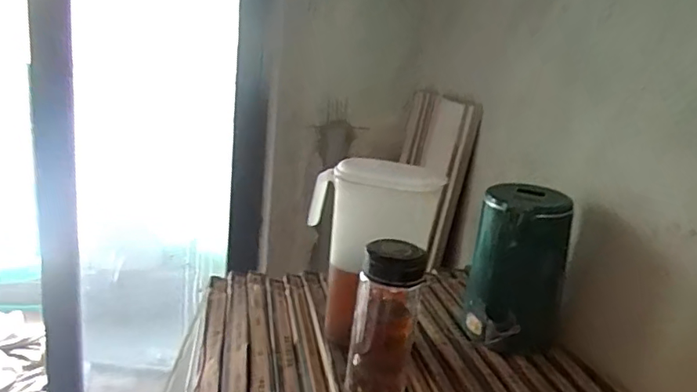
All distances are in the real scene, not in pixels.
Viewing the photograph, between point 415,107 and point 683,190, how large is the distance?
2.781 feet

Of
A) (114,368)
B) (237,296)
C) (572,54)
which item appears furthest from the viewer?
(114,368)

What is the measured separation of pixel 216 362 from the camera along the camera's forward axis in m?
0.712

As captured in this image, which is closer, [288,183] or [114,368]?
[288,183]

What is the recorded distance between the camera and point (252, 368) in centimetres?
71.4

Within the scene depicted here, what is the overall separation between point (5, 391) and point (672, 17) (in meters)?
2.310

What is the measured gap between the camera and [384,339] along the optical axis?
59.8 cm

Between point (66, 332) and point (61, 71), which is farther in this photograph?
point (66, 332)

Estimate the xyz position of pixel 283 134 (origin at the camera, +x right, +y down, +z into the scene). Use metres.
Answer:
(-0.199, -0.190, 1.639)

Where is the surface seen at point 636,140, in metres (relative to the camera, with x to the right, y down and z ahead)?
(0.394, -0.076, 0.728)

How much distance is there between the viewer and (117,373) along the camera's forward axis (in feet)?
8.160

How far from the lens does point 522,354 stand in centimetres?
76.1

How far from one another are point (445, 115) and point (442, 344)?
66.1 centimetres

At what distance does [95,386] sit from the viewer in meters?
2.376

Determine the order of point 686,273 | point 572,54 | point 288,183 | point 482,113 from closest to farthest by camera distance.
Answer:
1. point 686,273
2. point 572,54
3. point 482,113
4. point 288,183

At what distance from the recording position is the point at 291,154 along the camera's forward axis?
165.1 centimetres

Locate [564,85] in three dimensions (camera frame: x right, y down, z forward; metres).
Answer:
(0.339, -0.173, 0.834)

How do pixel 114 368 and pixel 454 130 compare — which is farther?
pixel 114 368

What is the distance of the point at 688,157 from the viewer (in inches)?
24.84

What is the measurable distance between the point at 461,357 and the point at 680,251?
308 millimetres

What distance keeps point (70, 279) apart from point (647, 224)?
1.598 m

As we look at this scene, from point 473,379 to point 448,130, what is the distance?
72.4 cm

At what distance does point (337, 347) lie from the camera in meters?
0.738
